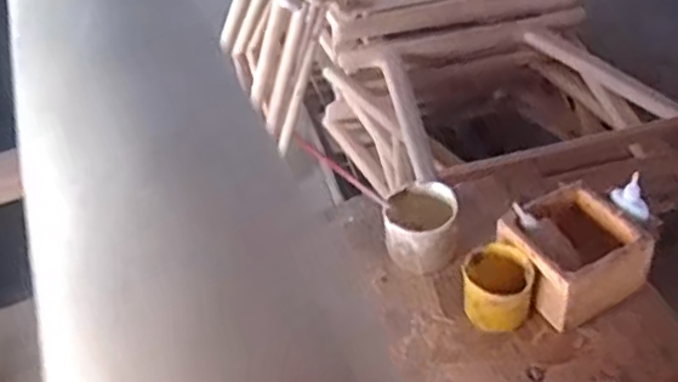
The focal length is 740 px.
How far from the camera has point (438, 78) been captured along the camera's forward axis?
2.045m

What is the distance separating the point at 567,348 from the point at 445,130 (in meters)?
1.350

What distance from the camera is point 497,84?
1958 mm

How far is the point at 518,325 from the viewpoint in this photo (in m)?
0.805

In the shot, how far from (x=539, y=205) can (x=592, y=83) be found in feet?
3.348

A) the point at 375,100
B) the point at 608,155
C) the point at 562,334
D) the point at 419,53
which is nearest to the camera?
the point at 562,334

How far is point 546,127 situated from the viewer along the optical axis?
6.331 ft

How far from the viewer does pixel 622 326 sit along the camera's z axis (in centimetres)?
79.9

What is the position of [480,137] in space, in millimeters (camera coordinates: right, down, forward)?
(394, -148, 2065)

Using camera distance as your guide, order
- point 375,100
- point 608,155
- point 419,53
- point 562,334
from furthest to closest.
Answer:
point 419,53 → point 375,100 → point 608,155 → point 562,334

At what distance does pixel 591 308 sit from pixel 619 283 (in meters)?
0.039

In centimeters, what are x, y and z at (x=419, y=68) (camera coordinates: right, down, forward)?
(21.9, -33.5, 202.8)

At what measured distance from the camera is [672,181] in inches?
63.34

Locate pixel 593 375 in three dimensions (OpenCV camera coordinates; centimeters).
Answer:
(26.4, 19.1, 77.0)

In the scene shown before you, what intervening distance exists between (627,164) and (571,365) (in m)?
0.942

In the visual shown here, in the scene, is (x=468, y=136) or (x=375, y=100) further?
(x=468, y=136)

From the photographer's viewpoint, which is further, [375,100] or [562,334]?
[375,100]

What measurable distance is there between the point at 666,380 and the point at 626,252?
13.2 centimetres

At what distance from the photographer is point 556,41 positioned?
181.0cm

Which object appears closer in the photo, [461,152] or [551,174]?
[551,174]

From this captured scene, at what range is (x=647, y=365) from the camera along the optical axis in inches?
29.97

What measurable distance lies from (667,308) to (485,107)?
49.95 inches

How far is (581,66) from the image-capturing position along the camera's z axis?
1.761 meters
